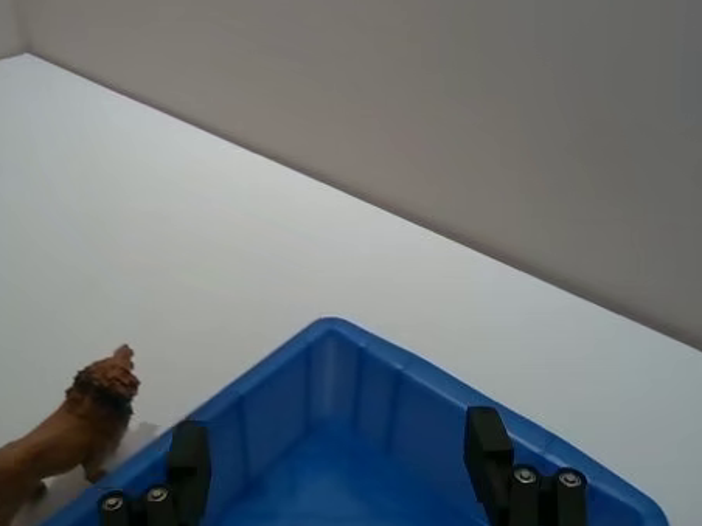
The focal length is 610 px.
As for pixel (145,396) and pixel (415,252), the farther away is pixel (415,252).
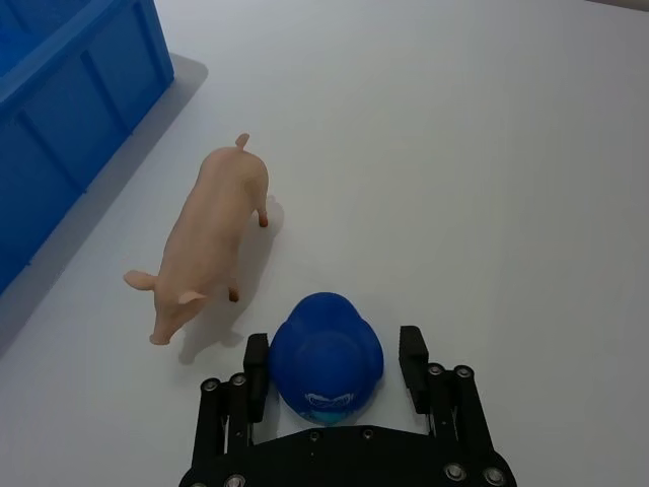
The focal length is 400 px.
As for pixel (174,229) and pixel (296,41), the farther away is pixel (296,41).
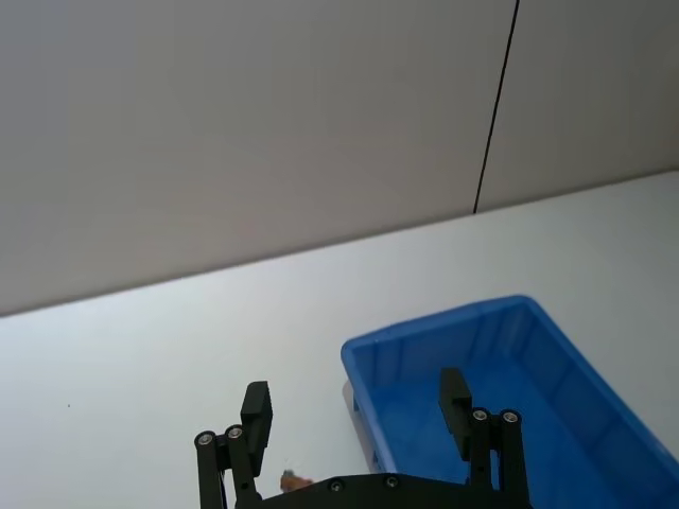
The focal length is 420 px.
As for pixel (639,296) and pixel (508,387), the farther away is pixel (639,296).
